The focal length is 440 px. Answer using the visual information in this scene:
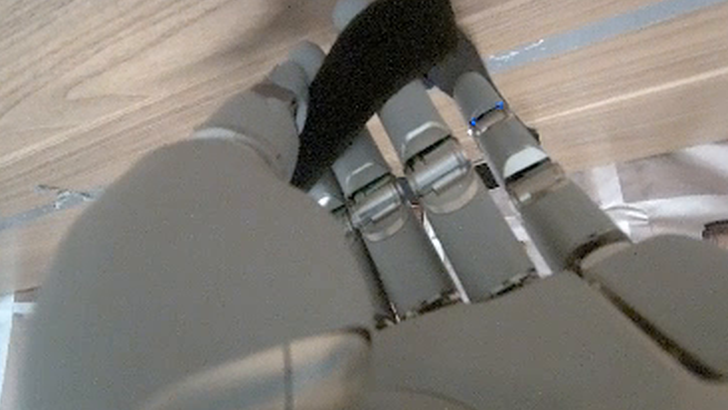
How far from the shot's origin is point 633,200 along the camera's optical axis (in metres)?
0.432

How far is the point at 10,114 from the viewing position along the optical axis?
23.5 cm

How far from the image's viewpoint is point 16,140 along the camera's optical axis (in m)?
0.264

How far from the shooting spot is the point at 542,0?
19.5 centimetres

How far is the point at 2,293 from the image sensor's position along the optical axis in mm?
811

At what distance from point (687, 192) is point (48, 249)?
0.690 metres

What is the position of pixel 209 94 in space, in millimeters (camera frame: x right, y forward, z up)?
(-84, 239, 55)

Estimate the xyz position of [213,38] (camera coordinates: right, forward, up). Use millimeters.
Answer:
(-67, 196, 68)

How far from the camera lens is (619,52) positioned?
24.4 centimetres

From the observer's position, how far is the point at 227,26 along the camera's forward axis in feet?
0.620

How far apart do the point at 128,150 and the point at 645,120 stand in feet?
1.242

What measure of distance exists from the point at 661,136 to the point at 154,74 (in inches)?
15.56

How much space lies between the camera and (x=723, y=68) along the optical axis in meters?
0.276

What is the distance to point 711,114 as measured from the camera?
1.134 ft

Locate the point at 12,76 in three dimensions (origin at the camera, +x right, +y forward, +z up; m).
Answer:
(-0.165, 0.205, 0.055)
